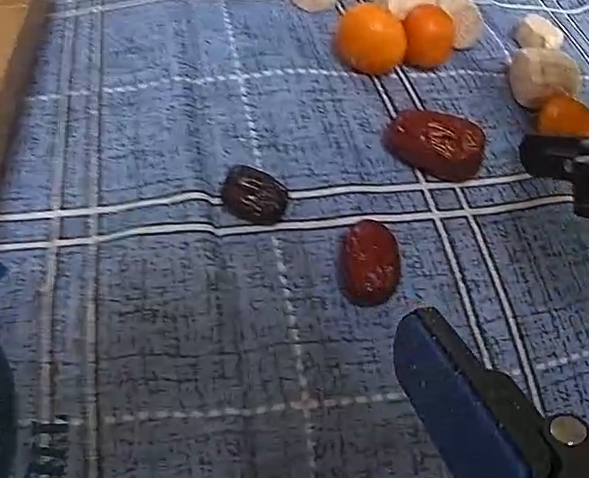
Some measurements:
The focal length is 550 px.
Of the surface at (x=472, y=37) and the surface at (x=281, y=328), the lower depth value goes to the surface at (x=281, y=328).
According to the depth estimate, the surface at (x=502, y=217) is 230mm from the camera.
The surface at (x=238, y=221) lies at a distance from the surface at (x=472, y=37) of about 175mm.
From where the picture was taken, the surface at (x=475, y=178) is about 240mm away.
